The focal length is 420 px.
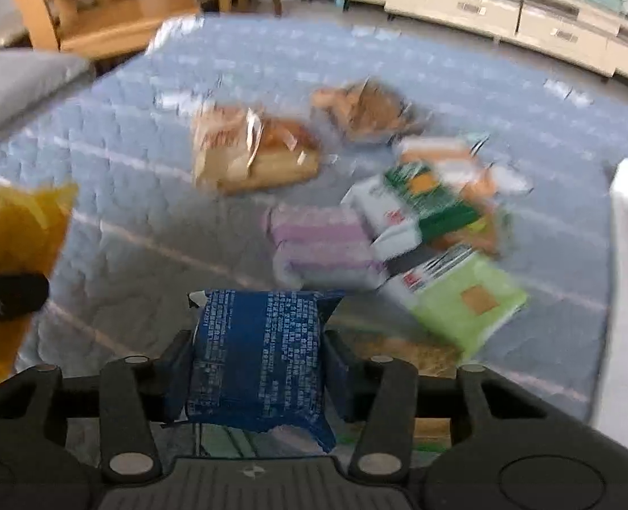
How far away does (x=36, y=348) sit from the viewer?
18.1 cm

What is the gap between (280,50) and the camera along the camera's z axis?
0.473 m

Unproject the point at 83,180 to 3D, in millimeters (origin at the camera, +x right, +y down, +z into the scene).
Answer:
(-172, -56, 282)

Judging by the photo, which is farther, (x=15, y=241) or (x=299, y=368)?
(x=15, y=241)

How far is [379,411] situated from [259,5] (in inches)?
108.89

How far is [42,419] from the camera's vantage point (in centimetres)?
6.0

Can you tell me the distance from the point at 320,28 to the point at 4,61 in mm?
678

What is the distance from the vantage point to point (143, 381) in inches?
3.46

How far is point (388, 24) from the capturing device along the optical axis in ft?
7.418

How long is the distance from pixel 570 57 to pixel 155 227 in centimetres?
263.5

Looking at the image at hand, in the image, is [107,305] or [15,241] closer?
[15,241]

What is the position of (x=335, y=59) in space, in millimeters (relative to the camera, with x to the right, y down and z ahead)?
(30, -225, 454)

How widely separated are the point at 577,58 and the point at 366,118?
8.170 ft

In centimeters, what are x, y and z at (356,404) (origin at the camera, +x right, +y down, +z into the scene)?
(1.1, 3.5, 9.5)

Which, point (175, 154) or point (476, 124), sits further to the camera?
point (476, 124)

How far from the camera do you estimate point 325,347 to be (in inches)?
4.85

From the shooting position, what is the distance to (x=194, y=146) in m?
0.261

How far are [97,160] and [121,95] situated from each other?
5.06 inches

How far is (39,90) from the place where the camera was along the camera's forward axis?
611mm

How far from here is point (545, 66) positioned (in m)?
2.000

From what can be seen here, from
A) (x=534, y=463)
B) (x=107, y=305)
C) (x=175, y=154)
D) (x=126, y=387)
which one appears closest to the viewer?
(x=534, y=463)

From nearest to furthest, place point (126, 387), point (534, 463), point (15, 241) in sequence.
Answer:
point (534, 463) < point (126, 387) < point (15, 241)

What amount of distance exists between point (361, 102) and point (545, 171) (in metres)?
0.165
